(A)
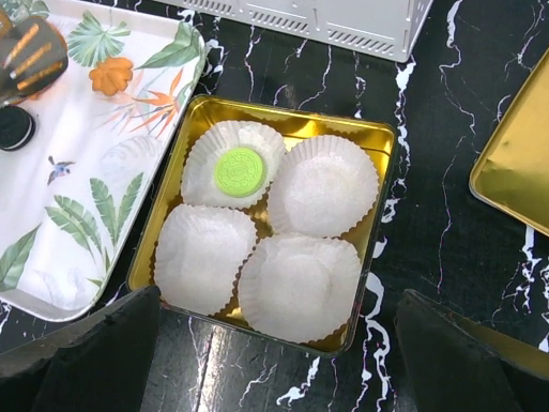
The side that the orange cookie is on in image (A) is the left.
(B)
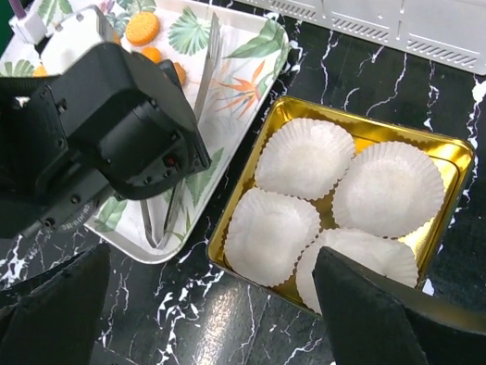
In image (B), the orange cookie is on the left.
